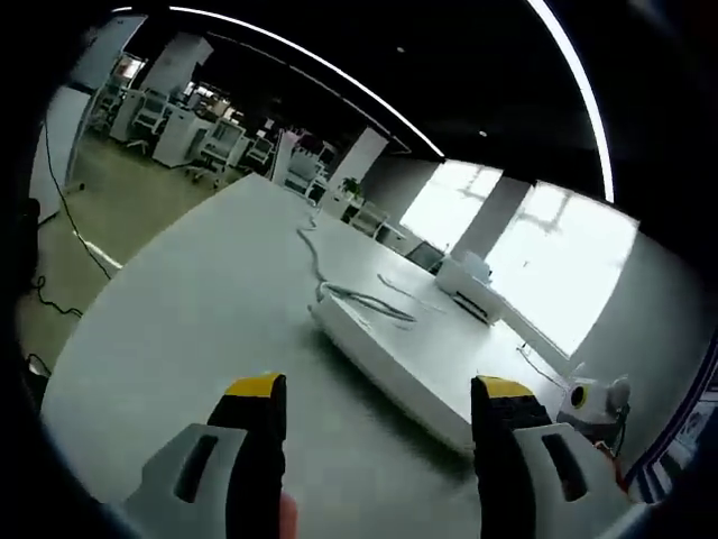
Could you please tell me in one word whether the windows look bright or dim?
Bright
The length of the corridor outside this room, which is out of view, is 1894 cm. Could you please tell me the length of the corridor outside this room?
The corridor outside this room is 1894 cm long.
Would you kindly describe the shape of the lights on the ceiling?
The ceiling lights are long, thin strips that look curved in this view.
Give an estimate of the distance between point column 395, row 331 and the table located at column 191, row 303.
around 30.9 cm
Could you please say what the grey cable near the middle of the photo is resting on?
The grey cable is resting on the white table.
Guess how far the spot located at column 395, row 376 is from the lens.
around 19.4 cm
What is the distance between the camera and the table located at column 191, row 303?
around 15.6 cm
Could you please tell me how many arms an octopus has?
Eight arms
